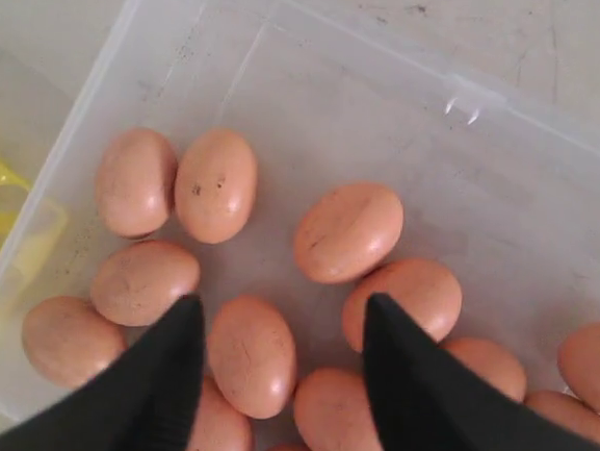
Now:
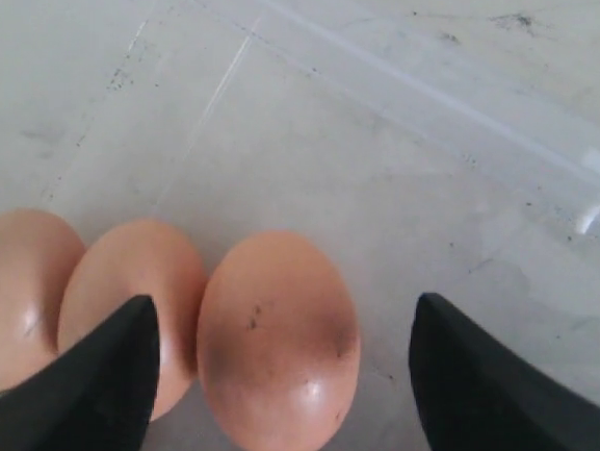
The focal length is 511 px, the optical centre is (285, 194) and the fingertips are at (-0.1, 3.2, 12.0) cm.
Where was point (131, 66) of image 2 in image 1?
[191, 43]
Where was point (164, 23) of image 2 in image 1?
[211, 16]
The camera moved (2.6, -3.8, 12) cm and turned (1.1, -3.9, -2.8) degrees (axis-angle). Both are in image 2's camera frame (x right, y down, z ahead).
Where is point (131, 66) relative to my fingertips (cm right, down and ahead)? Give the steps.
Same point in image 1: (191, 43)
Lens distortion: small
With the camera's turn undone = (191, 43) rotated by (-1.1, 3.9, 2.8) degrees = (234, 52)
Parallax in x = 234 − 131 = 103 px
Pixels from centre = 234 − 285 = -51 px
Depth = (focal length × move right − pixels from centre × move ahead) / parallax = (511 × 2.6 − (-51) × 12) / 103 = (1328.6 − (-612)) / 103 = 1940.6 / 103 = 18.8 cm
Right of the camera = (x − centre x) × depth / focal length = (131 − 285) × 18.8 / 511 = -5.7 cm
Down from the camera = (y − centre y) × depth / focal length = (66 − 194) × 18.8 / 511 = -4.7 cm
Offset = (right, down, depth) − fingertips = (-5.7, -4.7, 18.8) − (-0.1, 3.2, 12.0) = (-5.6, -7.9, 6.8) cm
Would closing now pinch that exact spot? no
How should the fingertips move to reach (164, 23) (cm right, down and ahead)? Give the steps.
Same point in image 1: (211, 16)
Lens distortion: small
With the camera's turn undone = (211, 16) rotated by (-1.1, 3.9, 2.8) degrees = (255, 26)
Parallax in x = 255 − 164 = 91 px
Pixels from centre = 255 − 285 = -30 px
Depth = (focal length × move right − pixels from centre × move ahead) / parallax = (511 × 2.6 − (-30) × 12) / 91 = (1328.6 − (-360)) / 91 = 1688.6 / 91 = 18.6 cm
Right of the camera = (x − centre x) × depth / focal length = (164 − 285) × 18.6 / 511 = -4.4 cm
Down from the camera = (y − centre y) × depth / focal length = (23 − 194) × 18.6 / 511 = -6.2 cm
Offset = (right, down, depth) − fingertips = (-4.4, -6.2, 18.6) − (-0.1, 3.2, 12.0) = (-4.3, -9.4, 6.6) cm
Would closing now pinch that exact spot? no
